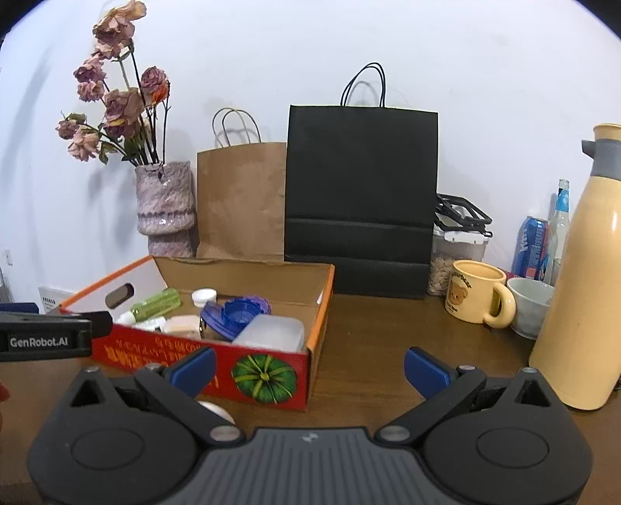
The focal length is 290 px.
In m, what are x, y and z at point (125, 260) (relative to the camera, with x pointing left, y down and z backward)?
(0.544, -0.057, -0.713)

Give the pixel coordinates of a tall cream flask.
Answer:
[586,288]

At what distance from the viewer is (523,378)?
0.071m

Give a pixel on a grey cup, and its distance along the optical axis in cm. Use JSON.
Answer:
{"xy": [530, 307], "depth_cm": 32.6}

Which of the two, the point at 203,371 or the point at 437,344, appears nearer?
the point at 203,371

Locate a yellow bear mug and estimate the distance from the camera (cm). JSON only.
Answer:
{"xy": [477, 297], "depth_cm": 38.8}

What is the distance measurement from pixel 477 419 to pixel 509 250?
64.4 centimetres

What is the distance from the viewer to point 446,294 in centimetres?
45.3

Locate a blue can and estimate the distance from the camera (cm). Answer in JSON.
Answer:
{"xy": [534, 249], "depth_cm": 47.5}

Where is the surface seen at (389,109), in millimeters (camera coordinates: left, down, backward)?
(-126, -278, -399)

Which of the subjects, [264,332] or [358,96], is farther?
[358,96]

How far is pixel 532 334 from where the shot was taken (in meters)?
0.338

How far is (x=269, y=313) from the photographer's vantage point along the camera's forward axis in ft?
1.287

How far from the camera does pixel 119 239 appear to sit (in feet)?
2.267

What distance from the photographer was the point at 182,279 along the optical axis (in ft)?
1.558

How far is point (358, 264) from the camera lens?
0.488 m

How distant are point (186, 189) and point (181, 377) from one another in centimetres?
54.4

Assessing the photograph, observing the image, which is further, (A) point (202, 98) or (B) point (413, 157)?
(A) point (202, 98)

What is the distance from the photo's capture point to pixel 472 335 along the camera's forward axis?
36.7cm

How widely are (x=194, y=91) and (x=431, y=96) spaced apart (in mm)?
520

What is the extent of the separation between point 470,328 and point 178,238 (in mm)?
573
